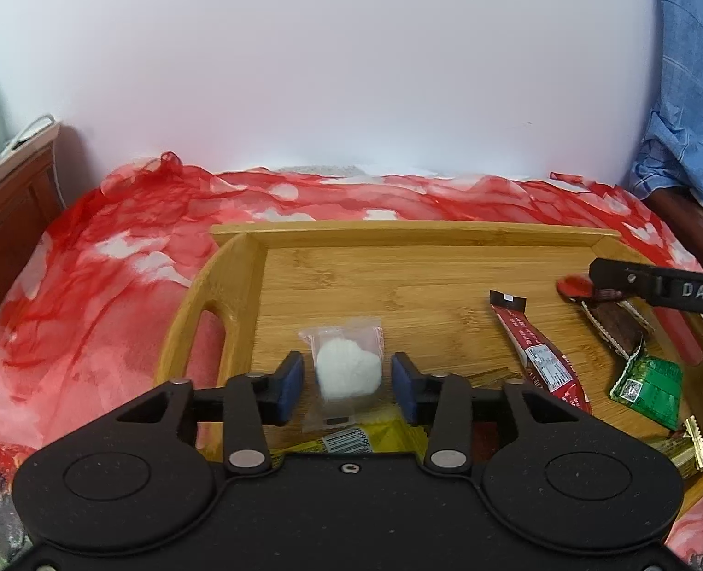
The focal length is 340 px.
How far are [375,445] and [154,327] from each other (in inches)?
6.27

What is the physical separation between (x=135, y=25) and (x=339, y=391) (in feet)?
1.554

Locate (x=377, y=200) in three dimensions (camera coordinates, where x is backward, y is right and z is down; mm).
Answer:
(-336, 27, -85)

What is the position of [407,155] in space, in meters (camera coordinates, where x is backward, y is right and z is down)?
(-0.453, 0.079, -0.182)

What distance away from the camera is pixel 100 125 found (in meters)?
0.350

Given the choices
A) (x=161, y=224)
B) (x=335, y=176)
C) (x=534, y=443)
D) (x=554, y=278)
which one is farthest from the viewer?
(x=335, y=176)

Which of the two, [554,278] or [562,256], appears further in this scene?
[562,256]

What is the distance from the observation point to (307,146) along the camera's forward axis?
0.430 m

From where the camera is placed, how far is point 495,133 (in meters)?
0.435

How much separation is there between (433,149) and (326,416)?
41.3 centimetres

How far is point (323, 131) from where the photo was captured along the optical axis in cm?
41.8

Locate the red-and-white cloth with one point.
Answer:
(99, 285)

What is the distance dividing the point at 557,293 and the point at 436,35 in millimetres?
340

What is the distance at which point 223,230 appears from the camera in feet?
0.789

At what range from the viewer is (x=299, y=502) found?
0.164 feet

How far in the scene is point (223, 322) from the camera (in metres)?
0.187

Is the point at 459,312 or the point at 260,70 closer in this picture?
the point at 459,312

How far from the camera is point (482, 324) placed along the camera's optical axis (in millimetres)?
203
